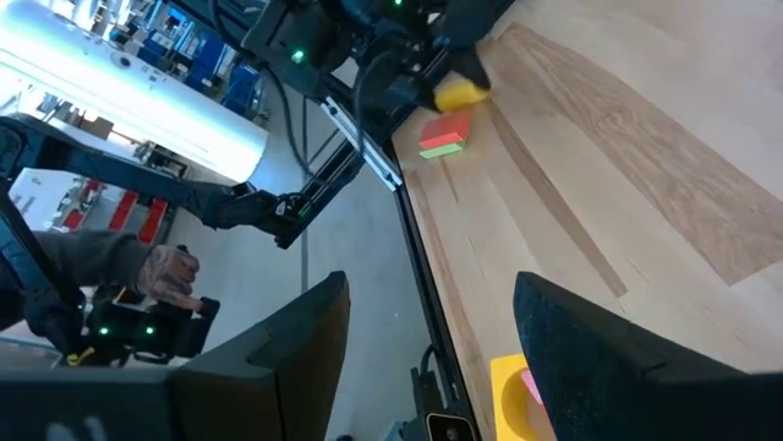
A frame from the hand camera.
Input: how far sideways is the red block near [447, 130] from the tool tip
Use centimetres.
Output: 4.4 cm to the right
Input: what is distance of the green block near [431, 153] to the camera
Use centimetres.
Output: ~47.7 cm
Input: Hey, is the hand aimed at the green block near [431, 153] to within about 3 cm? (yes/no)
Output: no
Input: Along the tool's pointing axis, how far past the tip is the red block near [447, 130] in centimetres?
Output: ~34.8 cm
